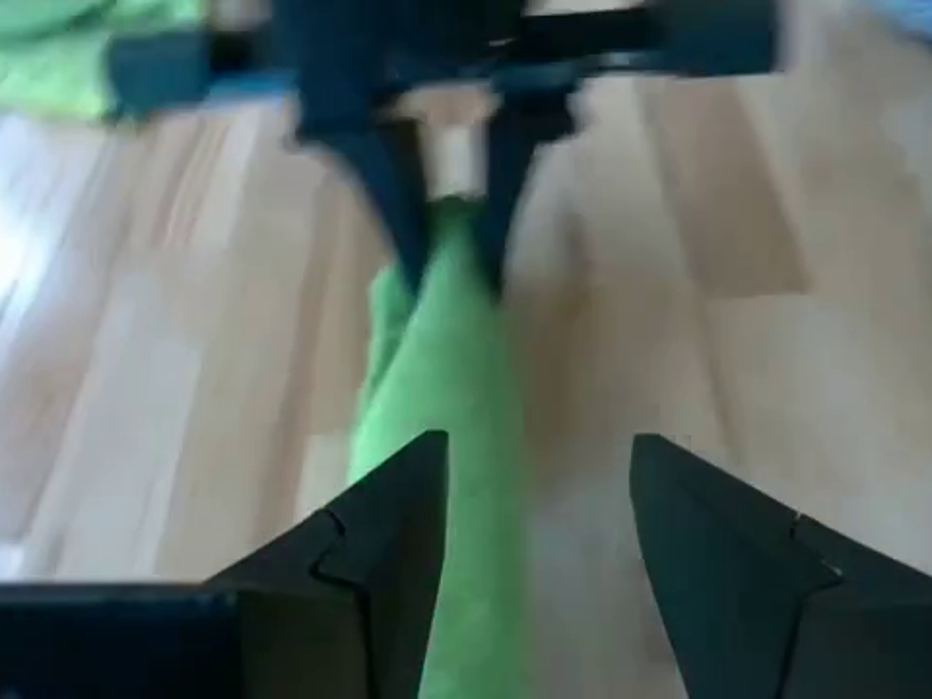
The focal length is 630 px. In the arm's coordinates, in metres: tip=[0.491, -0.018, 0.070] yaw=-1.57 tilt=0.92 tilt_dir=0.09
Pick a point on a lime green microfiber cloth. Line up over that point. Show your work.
Lime green microfiber cloth: pixel (4, 51)
Spot straight below the gripper: (560, 557)
Offset right in the image ≈ -0.253 m
Offset up in the image ≈ 0.240 m
Image right, in the arm's axes = (cos(yaw), sin(yaw)) = (cos(-1.57), sin(-1.57)) = (0.001, -1.000)
Image up, in the arm's axes = (-sin(yaw), cos(yaw)) = (1.000, 0.001)
Move = offset right × image right + offset up × image up = -0.253 × (0.001, -1.000) + 0.240 × (1.000, 0.001) = (0.240, 0.253) m
Target = tip + move = (0.491, -0.018) + (0.240, 0.253) = (0.731, 0.235) m
Length of the move = √(0.240² + 0.253²) = 0.349 m
Lined up before moving (within 0.02 m)? 0.349 ≥ 0.02, so no
